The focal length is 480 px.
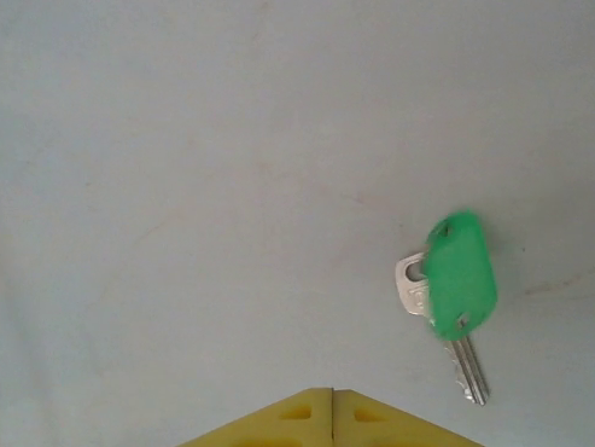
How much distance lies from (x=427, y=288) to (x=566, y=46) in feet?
0.268

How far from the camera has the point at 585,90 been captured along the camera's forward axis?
132 mm

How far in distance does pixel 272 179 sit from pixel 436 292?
80 mm

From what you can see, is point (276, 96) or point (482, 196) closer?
point (482, 196)

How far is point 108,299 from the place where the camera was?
0.241 m

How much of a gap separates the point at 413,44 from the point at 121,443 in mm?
227

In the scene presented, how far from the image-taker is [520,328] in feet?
0.463

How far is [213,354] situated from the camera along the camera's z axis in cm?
20.6

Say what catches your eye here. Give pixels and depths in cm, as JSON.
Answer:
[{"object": "key", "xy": [461, 273], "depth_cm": 13.9}]

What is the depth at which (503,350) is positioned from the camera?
0.471 ft

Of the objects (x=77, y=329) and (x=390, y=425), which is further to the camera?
(x=77, y=329)

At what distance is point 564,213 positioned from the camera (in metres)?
0.135

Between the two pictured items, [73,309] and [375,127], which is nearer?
[375,127]

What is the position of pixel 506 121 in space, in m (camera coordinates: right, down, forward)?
(0.064, -0.031, 0.143)

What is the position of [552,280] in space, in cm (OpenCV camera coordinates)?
(7.7, 1.7, 13.7)

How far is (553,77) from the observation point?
0.136m

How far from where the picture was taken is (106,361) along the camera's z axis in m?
0.243

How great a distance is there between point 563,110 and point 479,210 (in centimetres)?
3.8
